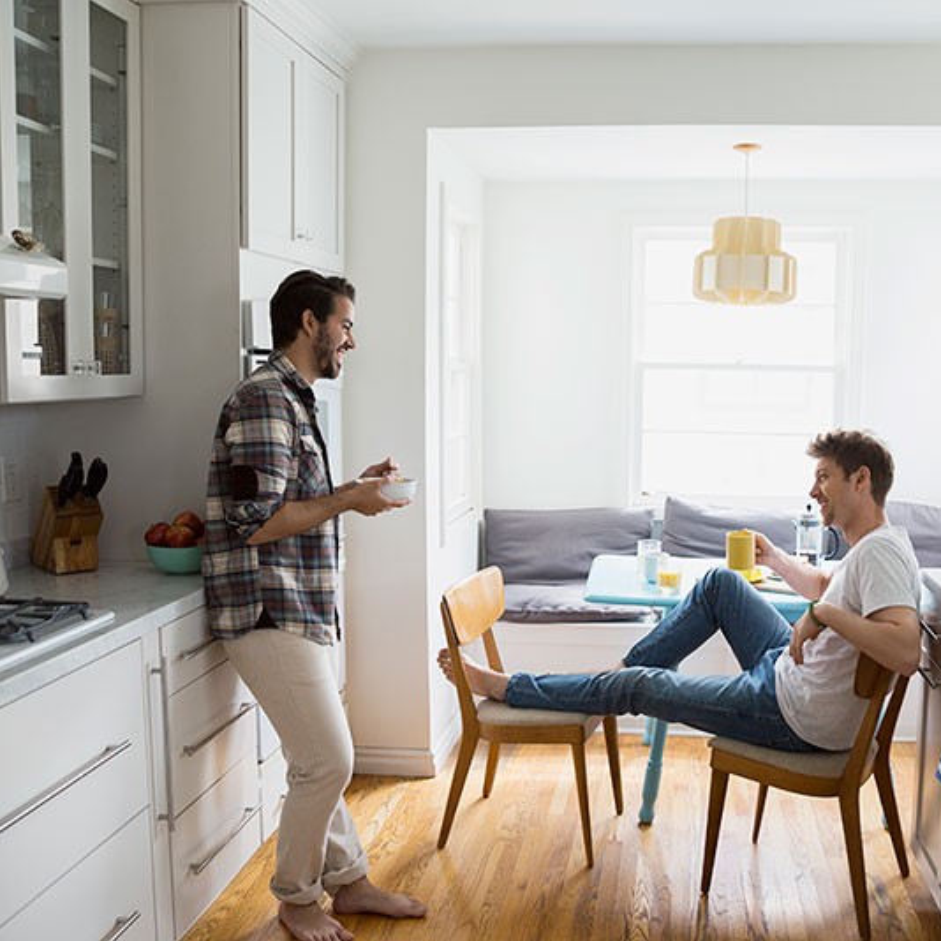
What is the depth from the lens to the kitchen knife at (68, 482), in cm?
295.7
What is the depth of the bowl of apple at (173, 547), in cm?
291.0
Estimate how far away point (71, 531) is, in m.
2.951
